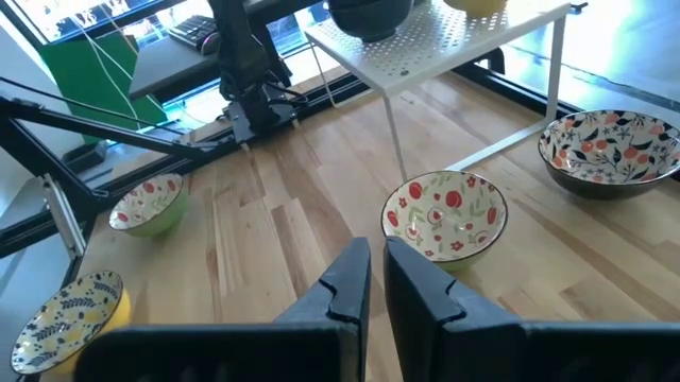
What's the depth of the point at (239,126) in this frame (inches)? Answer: 27.2 in from the camera.
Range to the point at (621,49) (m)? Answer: I'd estimate 2.076 m.
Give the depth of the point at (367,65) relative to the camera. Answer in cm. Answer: Its depth is about 40.7 cm.
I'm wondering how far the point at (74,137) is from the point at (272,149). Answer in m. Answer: It comes to 3.623 m.
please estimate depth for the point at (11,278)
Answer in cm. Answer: 57.3 cm.
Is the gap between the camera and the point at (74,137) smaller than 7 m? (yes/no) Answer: yes
